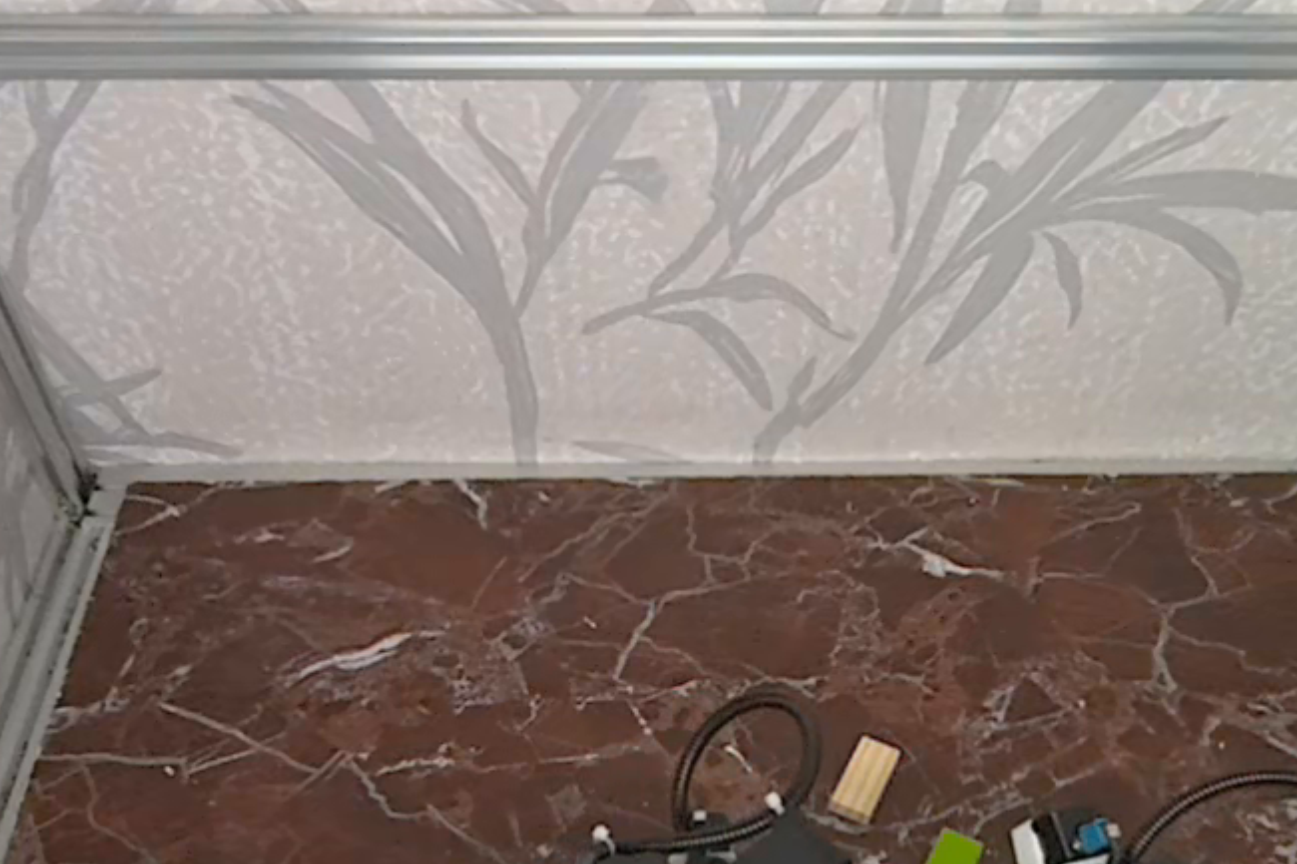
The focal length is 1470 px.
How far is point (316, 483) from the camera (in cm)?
126.1
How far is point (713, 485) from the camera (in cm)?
124.2
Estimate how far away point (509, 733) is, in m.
1.080
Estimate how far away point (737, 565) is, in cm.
118.7
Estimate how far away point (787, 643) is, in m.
1.134
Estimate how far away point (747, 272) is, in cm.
113.6
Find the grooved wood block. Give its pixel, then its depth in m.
(872, 763), 1.042 m
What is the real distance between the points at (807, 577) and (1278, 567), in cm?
38.3
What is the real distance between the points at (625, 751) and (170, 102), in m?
0.553
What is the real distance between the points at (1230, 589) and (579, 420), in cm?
54.9
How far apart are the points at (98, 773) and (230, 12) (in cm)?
53.2
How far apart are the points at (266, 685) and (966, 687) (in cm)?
52.8
